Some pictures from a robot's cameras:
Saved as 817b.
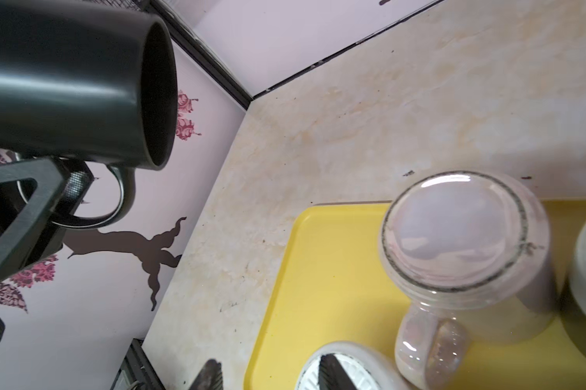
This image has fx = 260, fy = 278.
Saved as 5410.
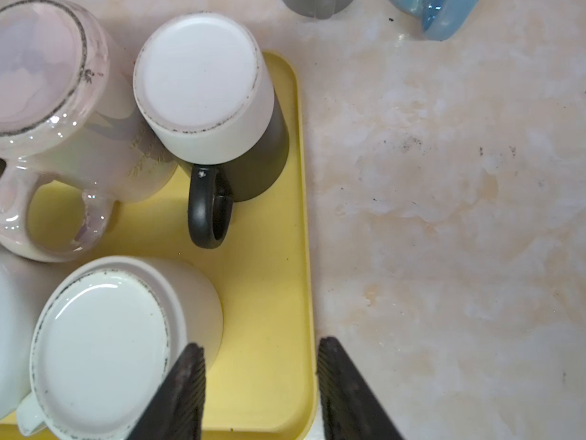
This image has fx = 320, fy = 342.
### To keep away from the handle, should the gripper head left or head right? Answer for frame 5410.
Right

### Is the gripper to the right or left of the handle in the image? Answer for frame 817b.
Left

